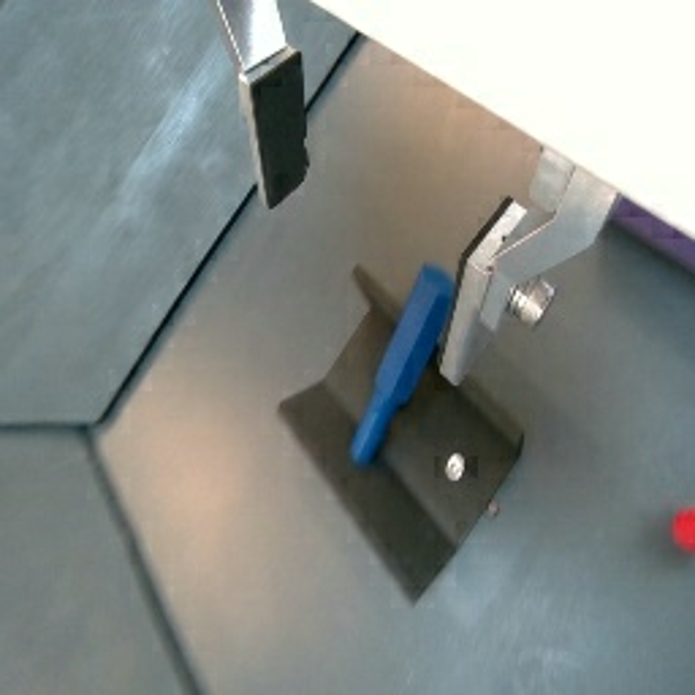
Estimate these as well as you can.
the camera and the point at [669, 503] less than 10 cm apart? No
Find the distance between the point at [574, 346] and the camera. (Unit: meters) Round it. Roughly 0.25 m from the viewpoint.
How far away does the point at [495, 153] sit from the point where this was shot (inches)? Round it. Depth: 12 in.
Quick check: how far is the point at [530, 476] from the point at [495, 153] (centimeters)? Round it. approx 17 cm
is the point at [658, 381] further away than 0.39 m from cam No
